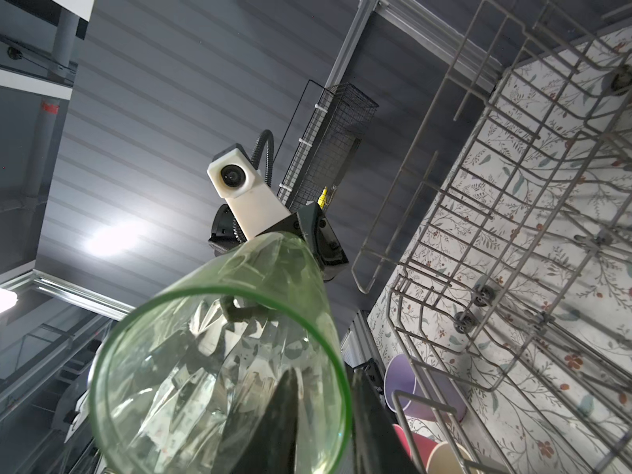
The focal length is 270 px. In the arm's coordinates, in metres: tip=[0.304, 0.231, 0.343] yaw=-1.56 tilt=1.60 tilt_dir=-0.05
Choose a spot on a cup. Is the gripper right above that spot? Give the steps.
Cup: pixel (402, 380)
Where the gripper would land: (320, 382)
Gap right in the picture ~ -0.193 m (measured in the arm's xy plane; from this camera angle, the point appears right of the landing spot)
Gap up in the picture ~ 0.245 m
Picture right, in the arm's axes = (cos(yaw), sin(yaw)) = (cos(-1.56), sin(-1.56)) = (0.011, -1.000)
Picture up, in the arm's axes = (-sin(yaw), cos(yaw)) = (1.000, 0.011)
Move = gap right * picture right + gap up * picture up = -0.193 * (0.011, -1.000) + 0.245 * (1.000, 0.011) = (0.243, 0.196) m
Goal = tip + move = (0.304, 0.231) + (0.243, 0.196) = (0.547, 0.427) m
Distance to move = sqrt(0.243**2 + 0.196**2) = 0.312 m
Lined up (within 0.02 m)? 0.312 >= 0.02, so no
